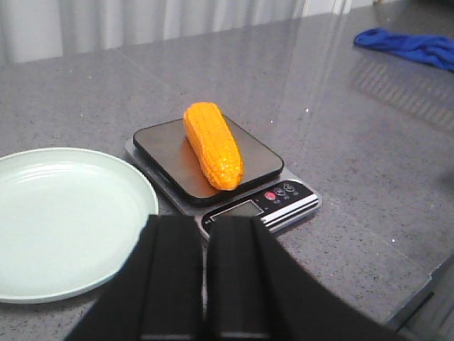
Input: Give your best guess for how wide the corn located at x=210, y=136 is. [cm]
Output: 4.3 cm
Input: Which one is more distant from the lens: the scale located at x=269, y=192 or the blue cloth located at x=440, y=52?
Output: the blue cloth
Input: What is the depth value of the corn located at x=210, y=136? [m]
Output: 0.443 m
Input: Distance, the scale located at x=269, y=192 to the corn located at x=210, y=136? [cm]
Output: 8.7 cm
